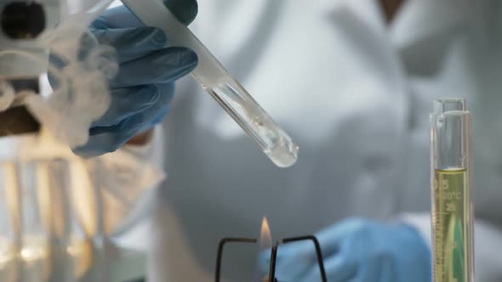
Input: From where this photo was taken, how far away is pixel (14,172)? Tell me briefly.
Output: Relative to the camera, pixel (14,172) sits at a depth of 39.2 inches.
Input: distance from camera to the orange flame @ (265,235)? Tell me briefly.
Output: The camera sees the orange flame @ (265,235) at a depth of 26.4 inches.
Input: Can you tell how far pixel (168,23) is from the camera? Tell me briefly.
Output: The estimated depth of pixel (168,23) from the camera is 29.0 inches.
